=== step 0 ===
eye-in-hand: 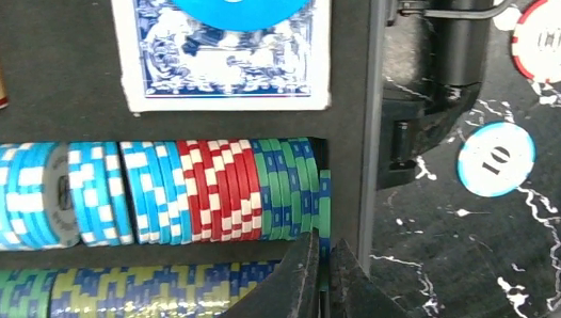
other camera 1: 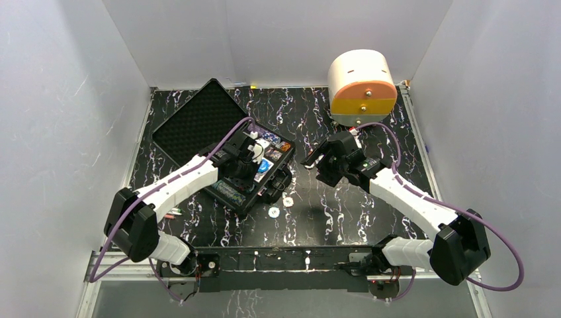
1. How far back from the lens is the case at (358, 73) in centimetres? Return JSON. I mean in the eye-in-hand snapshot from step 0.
{"answer_cm": 15.8}
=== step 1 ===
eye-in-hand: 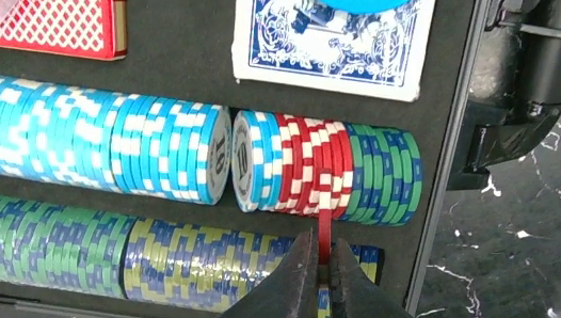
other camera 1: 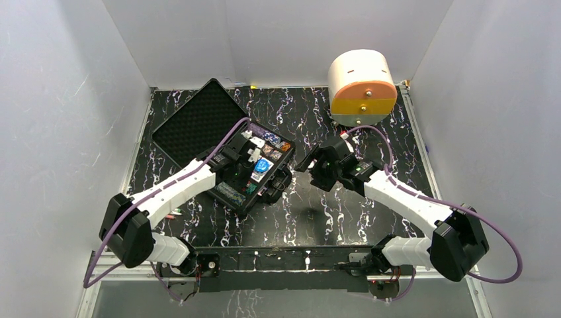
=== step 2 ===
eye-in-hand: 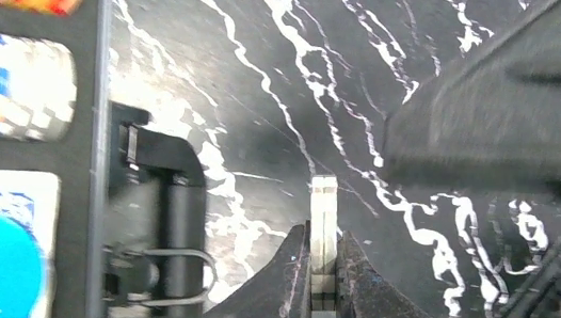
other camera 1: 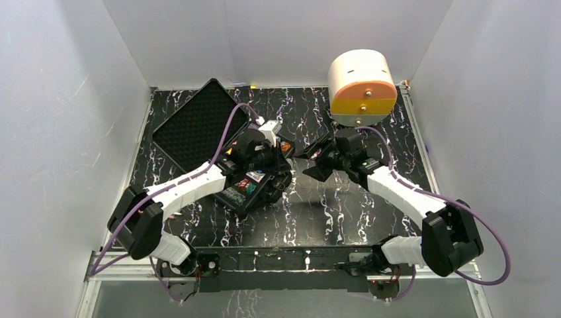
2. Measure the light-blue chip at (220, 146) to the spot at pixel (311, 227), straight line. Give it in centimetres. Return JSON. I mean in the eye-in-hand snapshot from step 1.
{"answer_cm": 4.9}
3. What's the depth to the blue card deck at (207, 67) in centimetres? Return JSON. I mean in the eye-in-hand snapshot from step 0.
{"answer_cm": 15.0}
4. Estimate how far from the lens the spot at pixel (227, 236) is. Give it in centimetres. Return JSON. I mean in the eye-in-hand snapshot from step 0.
{"answer_cm": 16.9}
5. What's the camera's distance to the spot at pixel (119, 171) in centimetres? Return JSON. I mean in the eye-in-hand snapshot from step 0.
{"answer_cm": 16.2}
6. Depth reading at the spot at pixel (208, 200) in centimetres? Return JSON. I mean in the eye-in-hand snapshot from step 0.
{"answer_cm": 16.1}
